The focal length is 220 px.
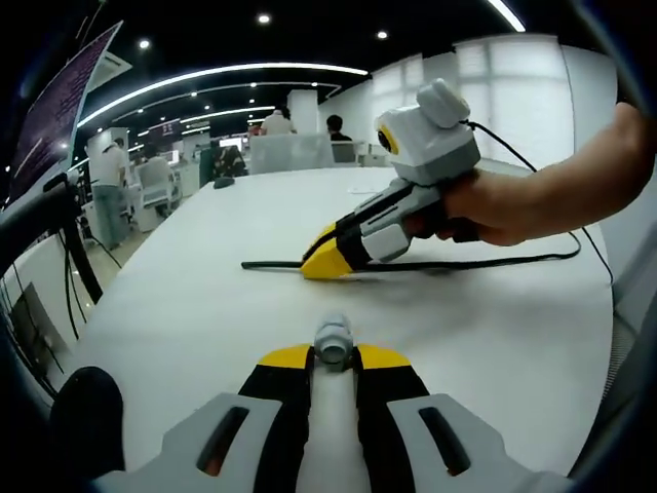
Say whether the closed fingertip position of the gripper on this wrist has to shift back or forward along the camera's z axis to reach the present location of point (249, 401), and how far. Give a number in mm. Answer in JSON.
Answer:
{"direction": "back", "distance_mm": 61}

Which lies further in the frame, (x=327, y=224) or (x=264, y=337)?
(x=327, y=224)

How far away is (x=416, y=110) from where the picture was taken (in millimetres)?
128

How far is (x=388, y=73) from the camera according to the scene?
127.95 inches

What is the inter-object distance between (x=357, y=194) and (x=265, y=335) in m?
0.45

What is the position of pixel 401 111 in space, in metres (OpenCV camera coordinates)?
(0.051, -0.102, 0.132)

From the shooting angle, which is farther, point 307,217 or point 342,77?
point 342,77

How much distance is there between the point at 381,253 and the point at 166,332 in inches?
7.34

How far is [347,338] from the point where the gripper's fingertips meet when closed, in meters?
0.01

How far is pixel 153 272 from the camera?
205mm

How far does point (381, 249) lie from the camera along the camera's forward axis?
0.16 metres

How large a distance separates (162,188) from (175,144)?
3.946 ft

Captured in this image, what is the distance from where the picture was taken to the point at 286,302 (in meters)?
0.17

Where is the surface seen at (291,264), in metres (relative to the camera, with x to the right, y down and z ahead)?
(-0.042, 0.015, 0.219)

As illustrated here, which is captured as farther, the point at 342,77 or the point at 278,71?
the point at 342,77

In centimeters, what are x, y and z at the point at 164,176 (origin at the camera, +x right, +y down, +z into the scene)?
(-228.9, -100.1, 219.9)

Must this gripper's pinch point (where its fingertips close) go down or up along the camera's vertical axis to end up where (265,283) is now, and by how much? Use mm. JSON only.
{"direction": "up", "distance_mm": 26}

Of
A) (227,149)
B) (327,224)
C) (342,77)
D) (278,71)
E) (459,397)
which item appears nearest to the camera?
(459,397)

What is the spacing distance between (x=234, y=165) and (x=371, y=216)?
2.43 metres

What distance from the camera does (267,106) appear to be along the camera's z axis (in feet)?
17.62

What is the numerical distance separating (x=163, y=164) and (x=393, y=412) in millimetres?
3346

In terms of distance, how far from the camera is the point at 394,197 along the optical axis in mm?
195

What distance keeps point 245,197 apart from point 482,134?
2.96 meters

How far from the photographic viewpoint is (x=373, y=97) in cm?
391.0

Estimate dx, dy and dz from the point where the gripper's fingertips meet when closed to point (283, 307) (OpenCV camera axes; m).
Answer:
(-0.042, -0.012, 0.051)

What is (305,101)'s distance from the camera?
516.3cm

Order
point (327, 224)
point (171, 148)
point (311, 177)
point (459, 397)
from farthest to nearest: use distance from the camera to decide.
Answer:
1. point (171, 148)
2. point (311, 177)
3. point (327, 224)
4. point (459, 397)
